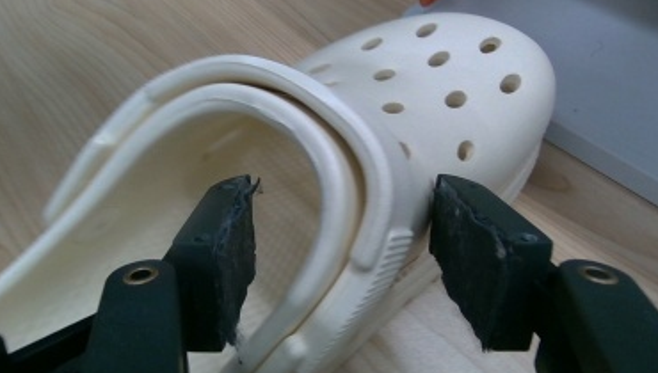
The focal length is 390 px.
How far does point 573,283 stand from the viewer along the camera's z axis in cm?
6.6

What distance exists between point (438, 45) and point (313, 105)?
7.6cm

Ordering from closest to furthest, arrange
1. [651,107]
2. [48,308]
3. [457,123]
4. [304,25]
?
[457,123], [48,308], [651,107], [304,25]

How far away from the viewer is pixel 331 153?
88mm

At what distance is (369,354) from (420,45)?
0.119m

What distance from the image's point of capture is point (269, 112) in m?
0.093

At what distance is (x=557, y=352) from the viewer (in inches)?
2.62

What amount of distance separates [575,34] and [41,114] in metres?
0.318

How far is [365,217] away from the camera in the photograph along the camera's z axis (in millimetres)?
86

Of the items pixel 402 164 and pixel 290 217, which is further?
pixel 290 217

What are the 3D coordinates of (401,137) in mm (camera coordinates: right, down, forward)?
(20, -14, 109)

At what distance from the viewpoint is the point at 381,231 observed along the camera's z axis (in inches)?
3.52

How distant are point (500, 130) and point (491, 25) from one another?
0.178ft

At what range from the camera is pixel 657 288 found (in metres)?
0.161

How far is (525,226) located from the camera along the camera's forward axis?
2.95 inches

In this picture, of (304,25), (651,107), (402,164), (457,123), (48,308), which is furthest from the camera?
(304,25)

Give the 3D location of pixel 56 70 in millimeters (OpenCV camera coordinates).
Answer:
(-174, -74, 237)

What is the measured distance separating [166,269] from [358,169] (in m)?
0.046

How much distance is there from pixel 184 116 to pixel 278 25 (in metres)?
0.173

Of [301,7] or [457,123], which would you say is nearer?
[457,123]

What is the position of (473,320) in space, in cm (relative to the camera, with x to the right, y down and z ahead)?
(3.0, 2.7, 8.0)

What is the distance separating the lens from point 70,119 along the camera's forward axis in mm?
215

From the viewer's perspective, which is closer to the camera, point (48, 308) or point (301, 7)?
point (48, 308)
